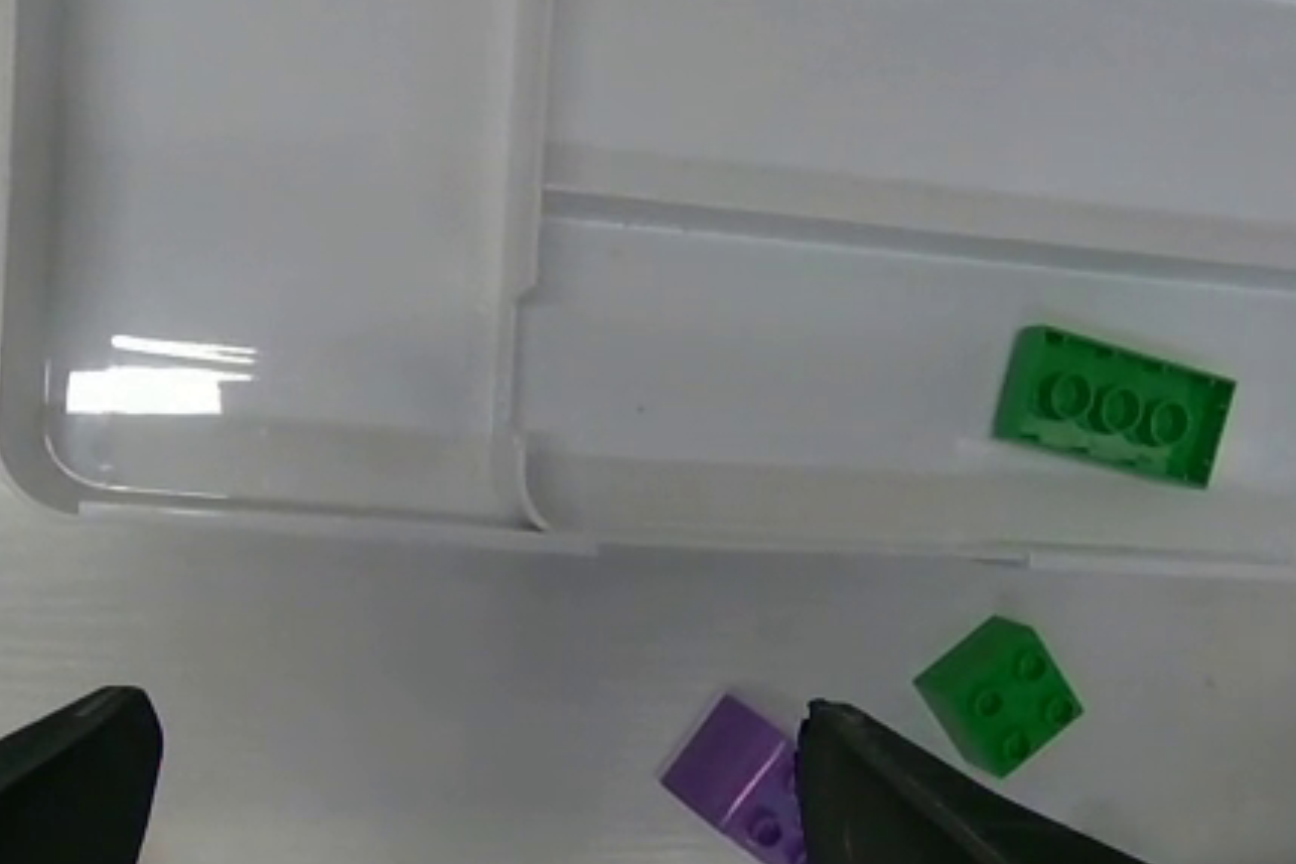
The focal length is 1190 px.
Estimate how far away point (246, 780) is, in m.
0.308
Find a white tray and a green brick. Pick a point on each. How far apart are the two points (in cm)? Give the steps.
White tray: at (273, 216), depth ≈ 28.7 cm
Green brick: at (1110, 409), depth ≈ 32.5 cm
Offset across the image ≈ 22.7 cm
Depth offset = 32.5 - 28.7 = 3.8 cm
Straight-line distance = √(offset across the image² + depth offset²) = √(22.7² + 3.8²) = 23.0 cm
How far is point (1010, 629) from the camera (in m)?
0.333
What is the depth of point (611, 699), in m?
0.324
